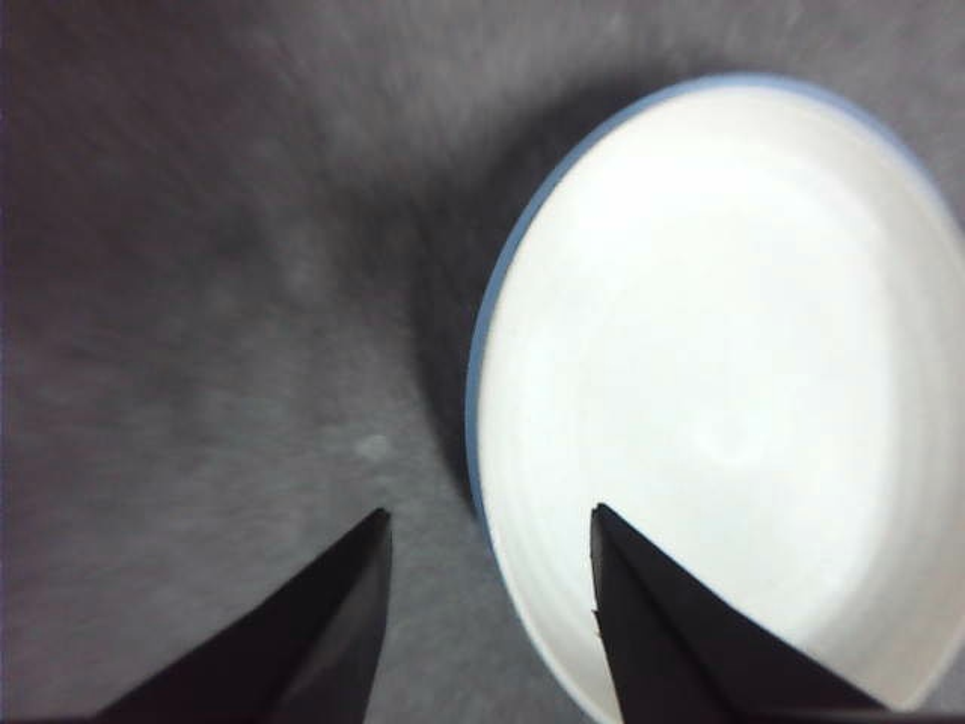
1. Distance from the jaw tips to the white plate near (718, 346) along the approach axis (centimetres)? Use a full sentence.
Projected onto the approach axis, the distance from the fingertips to the white plate near (718, 346) comes to 11.8 centimetres.
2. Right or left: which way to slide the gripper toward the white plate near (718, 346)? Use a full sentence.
Relative to the end effector, the white plate near (718, 346) falls on the right.
